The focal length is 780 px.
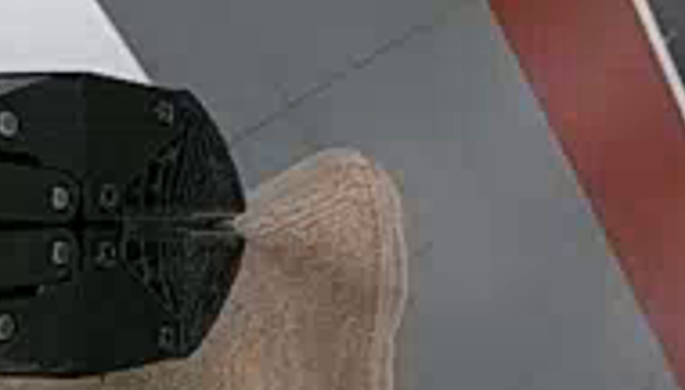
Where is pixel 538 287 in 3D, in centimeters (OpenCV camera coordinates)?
(50.1, 23.4, 193.6)

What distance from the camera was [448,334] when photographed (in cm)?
169.0

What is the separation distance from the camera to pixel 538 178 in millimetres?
2041

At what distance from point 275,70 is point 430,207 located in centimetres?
45.7

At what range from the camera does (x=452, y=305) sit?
1715 millimetres

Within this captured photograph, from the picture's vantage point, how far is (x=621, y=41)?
8.321 feet

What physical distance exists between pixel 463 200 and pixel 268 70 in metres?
0.556

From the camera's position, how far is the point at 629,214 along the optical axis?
231.8cm

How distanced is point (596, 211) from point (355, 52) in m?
0.929

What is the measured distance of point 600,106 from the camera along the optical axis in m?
2.339

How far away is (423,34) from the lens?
186.6 centimetres

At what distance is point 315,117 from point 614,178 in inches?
44.52

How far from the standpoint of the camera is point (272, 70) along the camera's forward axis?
1552mm

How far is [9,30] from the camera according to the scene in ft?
1.316

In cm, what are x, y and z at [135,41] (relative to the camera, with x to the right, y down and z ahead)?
(-32.6, -24.9, 138.1)

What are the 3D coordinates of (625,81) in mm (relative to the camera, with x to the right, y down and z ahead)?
(937, -381, 2484)
